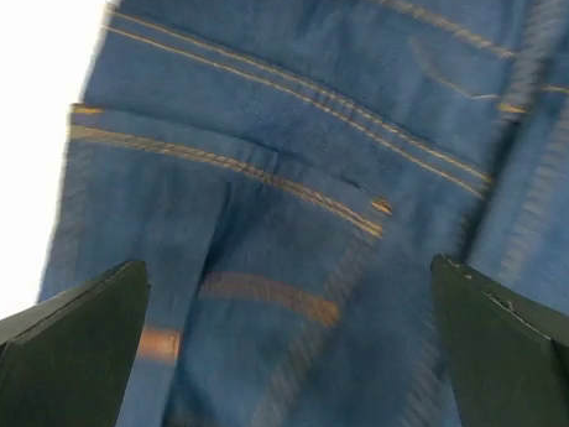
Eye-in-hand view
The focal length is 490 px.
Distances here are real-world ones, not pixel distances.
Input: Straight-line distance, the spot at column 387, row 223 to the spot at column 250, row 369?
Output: about 8.4 cm
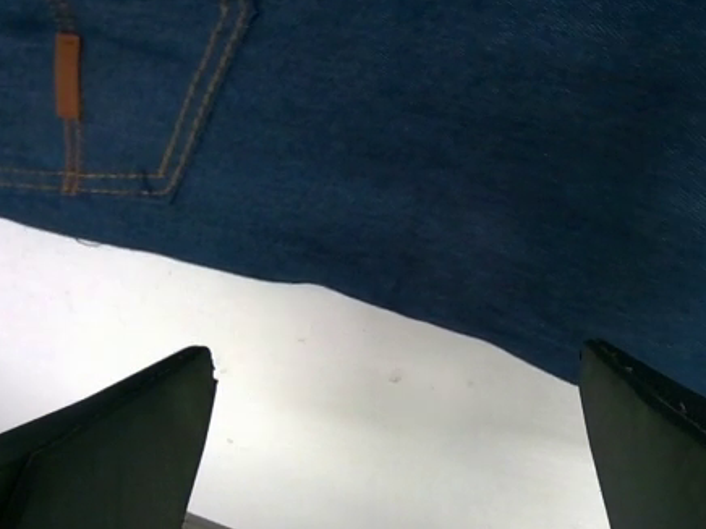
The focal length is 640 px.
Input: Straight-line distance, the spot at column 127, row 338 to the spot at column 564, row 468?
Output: about 20.4 cm
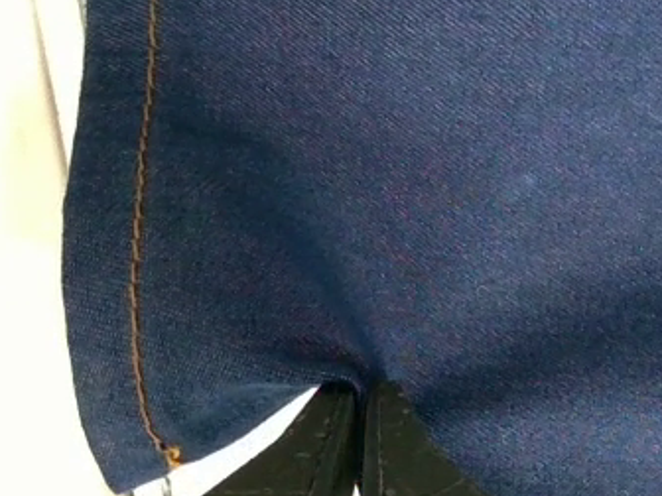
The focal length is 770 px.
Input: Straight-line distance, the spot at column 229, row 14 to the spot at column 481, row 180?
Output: about 5.9 cm
